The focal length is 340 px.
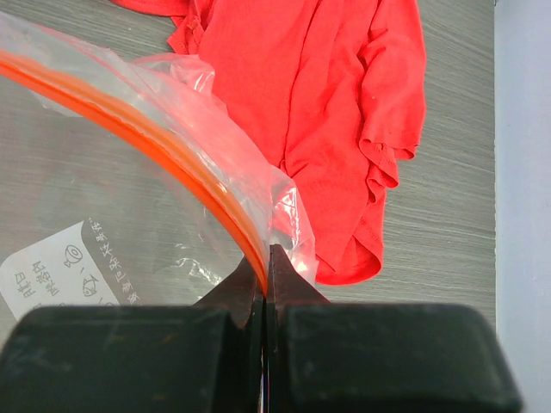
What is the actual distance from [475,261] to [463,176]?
0.354 ft

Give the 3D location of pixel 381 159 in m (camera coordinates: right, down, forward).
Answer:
(0.112, -0.051, 0.340)

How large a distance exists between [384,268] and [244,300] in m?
0.309

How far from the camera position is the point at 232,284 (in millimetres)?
97

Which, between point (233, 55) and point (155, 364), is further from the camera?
point (233, 55)

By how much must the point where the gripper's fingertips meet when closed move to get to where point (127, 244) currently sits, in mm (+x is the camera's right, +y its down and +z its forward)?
(-114, 10, 123)

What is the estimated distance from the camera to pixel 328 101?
33.4 cm

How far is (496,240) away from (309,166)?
0.292 m

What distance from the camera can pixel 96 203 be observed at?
26.8 centimetres

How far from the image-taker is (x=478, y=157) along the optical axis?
17.42 inches

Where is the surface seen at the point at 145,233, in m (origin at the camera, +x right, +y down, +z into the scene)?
(-0.103, 0.019, 0.279)

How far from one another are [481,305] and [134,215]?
0.410m

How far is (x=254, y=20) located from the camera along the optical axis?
0.988 ft

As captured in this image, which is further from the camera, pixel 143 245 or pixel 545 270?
pixel 545 270

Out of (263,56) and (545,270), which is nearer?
(263,56)

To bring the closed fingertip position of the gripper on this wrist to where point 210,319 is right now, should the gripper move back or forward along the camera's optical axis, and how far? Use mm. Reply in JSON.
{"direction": "back", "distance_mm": 112}

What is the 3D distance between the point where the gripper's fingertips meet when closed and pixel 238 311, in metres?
0.074

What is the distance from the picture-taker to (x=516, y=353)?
1.376 feet

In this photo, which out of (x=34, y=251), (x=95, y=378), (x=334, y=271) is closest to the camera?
(x=95, y=378)

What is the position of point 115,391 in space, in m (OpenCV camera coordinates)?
(-0.014, 0.016, 0.030)

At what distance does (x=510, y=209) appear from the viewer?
454 mm

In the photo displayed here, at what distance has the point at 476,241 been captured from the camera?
422mm

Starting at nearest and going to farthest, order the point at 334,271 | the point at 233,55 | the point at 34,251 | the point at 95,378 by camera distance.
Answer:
the point at 95,378 < the point at 34,251 < the point at 233,55 < the point at 334,271

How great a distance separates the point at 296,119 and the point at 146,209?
6.43 inches

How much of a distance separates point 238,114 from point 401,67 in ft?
0.640

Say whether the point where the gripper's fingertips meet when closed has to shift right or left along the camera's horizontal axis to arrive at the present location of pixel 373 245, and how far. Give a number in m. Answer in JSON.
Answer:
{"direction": "right", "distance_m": 0.106}

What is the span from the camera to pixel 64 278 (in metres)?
0.249
